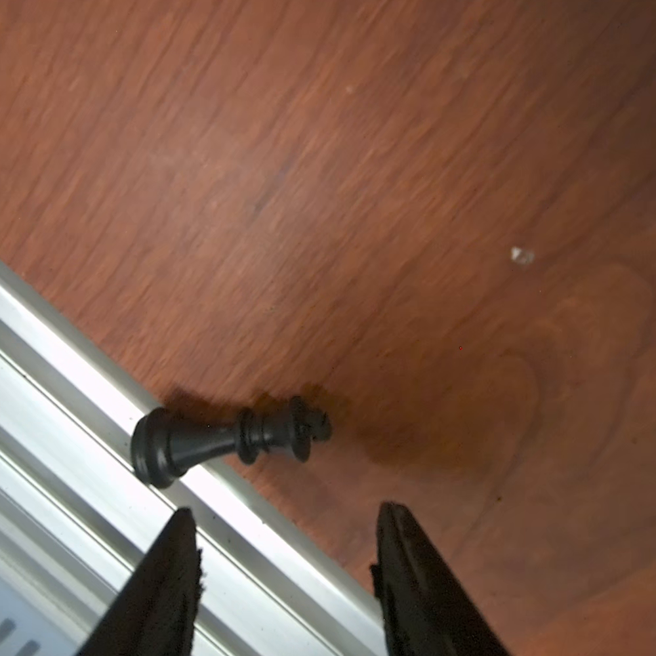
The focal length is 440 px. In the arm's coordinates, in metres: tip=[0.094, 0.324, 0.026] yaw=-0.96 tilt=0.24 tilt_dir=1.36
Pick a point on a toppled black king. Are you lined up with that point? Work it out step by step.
Toppled black king: pixel (225, 438)
Going straight down, the gripper lands at: (314, 472)
Error right in the picture ≈ -0.022 m
Error up in the picture ≈ 0.010 m
Picture right, in the arm's axes = (cos(yaw), sin(yaw)) = (cos(-0.96), sin(-0.96)) = (0.574, -0.819)
Picture up, in the arm's axes = (-sin(yaw), cos(yaw)) = (0.819, 0.574)
Move = error right × picture right + error up × picture up = -0.022 × (0.574, -0.819) + 0.010 × (0.819, 0.574) = (-0.004, 0.024) m
Target = tip + move = (0.094, 0.324) + (-0.004, 0.024) = (0.090, 0.348) m
Distance to move = √((-0.004)² + 0.024²) = 0.024 m
Lined up (within 0.02 m)? 0.024 ≥ 0.02, so no
